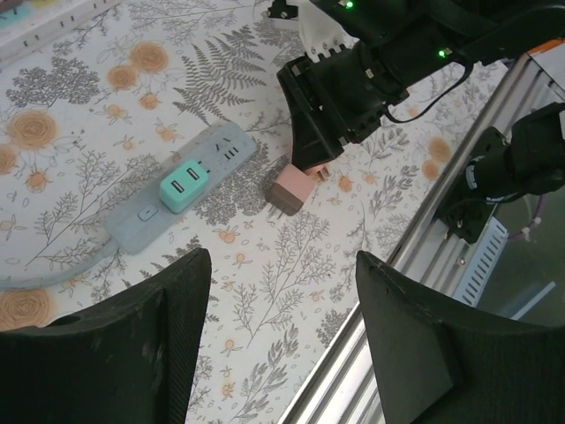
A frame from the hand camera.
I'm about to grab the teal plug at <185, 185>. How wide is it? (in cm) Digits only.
3.1
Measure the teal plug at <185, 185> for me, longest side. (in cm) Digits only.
4.6
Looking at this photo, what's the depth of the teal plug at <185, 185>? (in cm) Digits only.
30.4
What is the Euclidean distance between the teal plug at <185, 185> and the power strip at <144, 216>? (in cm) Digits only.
5.8
